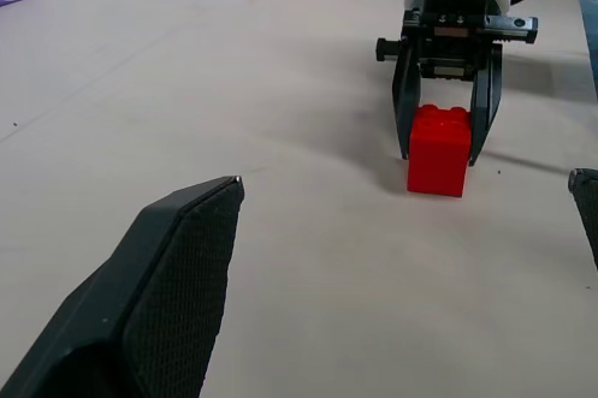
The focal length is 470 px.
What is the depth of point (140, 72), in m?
0.390
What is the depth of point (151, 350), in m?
0.061
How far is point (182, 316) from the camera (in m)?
0.070
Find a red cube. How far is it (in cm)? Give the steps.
Pixel: (442, 134)
Opposite edges: (435, 193), (444, 109)
Apparent size = √((444 - 435)² + (193 - 109)²) = 84 px
Physical size ≈ 4.6 cm
Depth = focal length × physical size / apparent size = 470 × 4.6 / 84 = 25.7 cm
